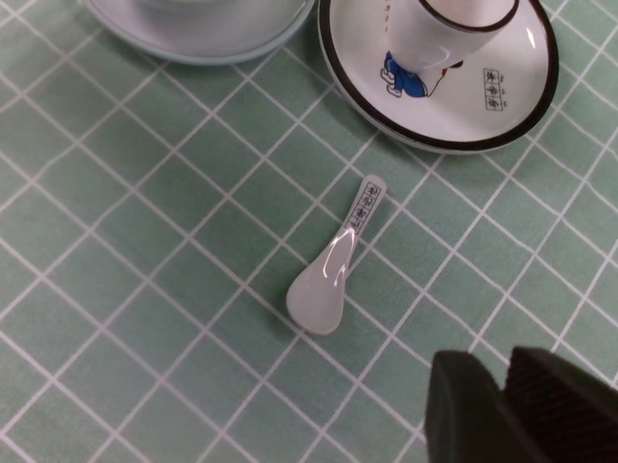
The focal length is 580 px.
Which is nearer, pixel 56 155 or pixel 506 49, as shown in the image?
pixel 56 155

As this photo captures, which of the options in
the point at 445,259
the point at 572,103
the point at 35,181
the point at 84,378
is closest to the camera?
the point at 84,378

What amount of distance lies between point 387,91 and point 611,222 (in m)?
0.200

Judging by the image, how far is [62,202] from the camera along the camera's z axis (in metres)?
0.364

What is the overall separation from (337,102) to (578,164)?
0.648ft

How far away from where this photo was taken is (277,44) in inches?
16.32

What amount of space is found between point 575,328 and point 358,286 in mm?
162

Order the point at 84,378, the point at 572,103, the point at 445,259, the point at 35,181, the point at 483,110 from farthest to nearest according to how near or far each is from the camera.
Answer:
the point at 572,103
the point at 483,110
the point at 445,259
the point at 35,181
the point at 84,378

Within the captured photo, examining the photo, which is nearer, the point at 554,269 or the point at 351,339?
the point at 351,339

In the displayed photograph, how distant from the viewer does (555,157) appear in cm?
46.8

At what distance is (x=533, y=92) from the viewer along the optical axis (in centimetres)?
46.2

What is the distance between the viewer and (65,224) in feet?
1.181

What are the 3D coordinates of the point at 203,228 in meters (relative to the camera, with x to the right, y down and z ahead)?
(-0.069, -0.002, 0.381)

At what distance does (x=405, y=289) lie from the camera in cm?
40.3

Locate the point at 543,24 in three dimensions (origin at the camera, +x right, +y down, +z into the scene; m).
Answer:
(0.187, -0.166, 0.483)

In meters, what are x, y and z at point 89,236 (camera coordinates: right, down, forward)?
(-0.138, 0.003, 0.361)

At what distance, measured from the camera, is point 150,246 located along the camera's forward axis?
369mm

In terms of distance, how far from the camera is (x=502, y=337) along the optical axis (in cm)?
41.0

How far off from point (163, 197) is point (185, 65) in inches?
3.99

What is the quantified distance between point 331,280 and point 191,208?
0.340ft

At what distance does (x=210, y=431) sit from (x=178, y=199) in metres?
0.149

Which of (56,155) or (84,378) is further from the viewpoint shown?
(56,155)

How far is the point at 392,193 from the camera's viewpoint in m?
0.424
